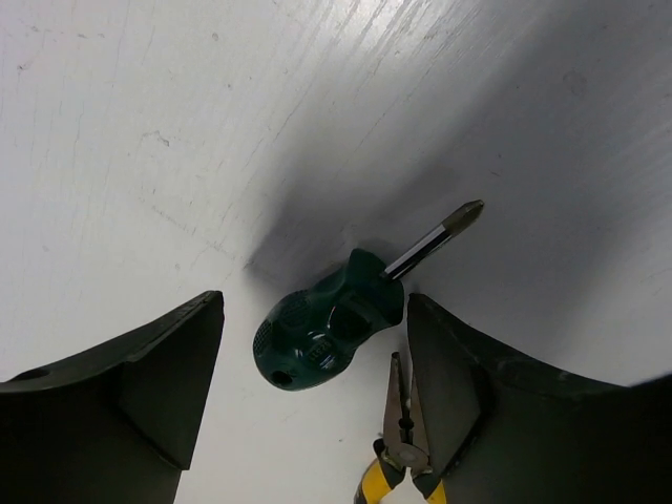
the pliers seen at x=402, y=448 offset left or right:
right: 3.9 cm
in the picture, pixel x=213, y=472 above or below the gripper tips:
below
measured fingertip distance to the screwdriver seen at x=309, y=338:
1.8 cm
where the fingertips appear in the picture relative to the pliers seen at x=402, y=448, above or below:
above
